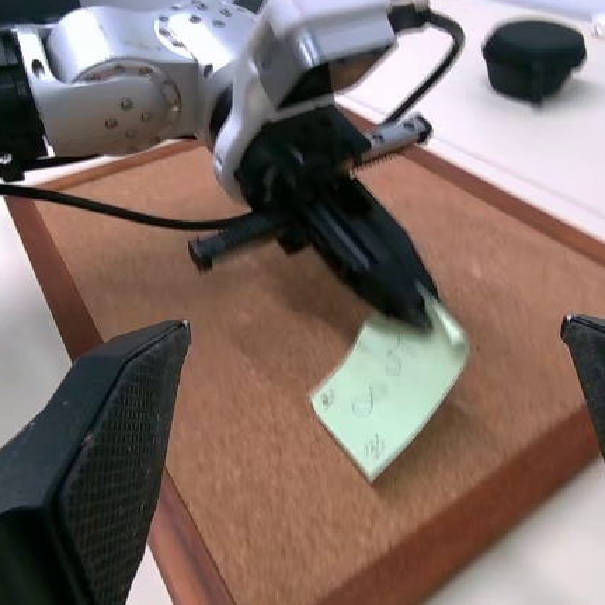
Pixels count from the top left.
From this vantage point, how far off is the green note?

23.4 centimetres

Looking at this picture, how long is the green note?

7.1 centimetres

